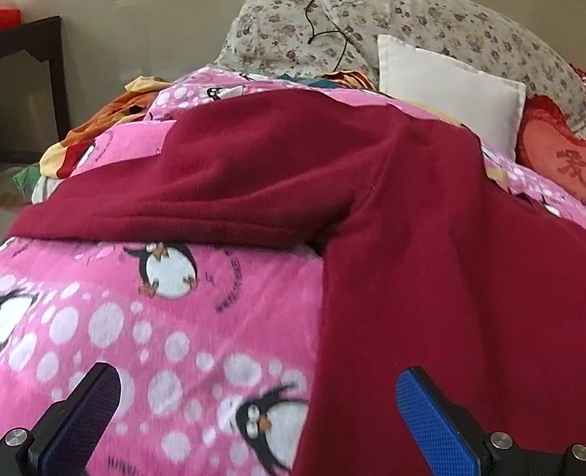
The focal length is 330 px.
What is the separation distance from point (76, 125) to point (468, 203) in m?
1.76

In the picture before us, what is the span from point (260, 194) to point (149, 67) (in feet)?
4.28

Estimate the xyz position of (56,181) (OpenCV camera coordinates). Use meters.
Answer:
(-0.328, -0.092, 0.382)

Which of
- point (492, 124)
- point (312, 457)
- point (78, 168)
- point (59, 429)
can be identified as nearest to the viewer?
point (59, 429)

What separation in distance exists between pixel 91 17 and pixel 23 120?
2.485ft

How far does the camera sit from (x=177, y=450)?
117 mm

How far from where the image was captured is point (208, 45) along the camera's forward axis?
3.576ft

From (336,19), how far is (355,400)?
0.90 m

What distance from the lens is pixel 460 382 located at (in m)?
0.15

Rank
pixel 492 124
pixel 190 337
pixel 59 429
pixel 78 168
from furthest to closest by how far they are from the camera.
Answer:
pixel 492 124 > pixel 78 168 > pixel 190 337 > pixel 59 429

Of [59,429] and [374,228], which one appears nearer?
[59,429]

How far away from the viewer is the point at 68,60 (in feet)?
3.78

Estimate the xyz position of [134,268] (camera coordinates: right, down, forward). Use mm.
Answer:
(-90, 16, 173)

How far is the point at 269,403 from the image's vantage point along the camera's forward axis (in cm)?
14.4

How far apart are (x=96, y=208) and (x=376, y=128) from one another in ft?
0.75

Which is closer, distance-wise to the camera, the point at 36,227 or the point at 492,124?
the point at 36,227

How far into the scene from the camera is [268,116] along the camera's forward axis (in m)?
0.24

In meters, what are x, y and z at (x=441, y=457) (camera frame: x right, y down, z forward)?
(0.043, 0.057, 0.070)

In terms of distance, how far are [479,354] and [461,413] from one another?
11.1 centimetres

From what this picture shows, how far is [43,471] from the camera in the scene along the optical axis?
0.145 feet

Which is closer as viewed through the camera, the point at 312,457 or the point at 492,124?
the point at 312,457

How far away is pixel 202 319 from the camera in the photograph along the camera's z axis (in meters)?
0.16

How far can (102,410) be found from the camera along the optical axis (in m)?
0.08
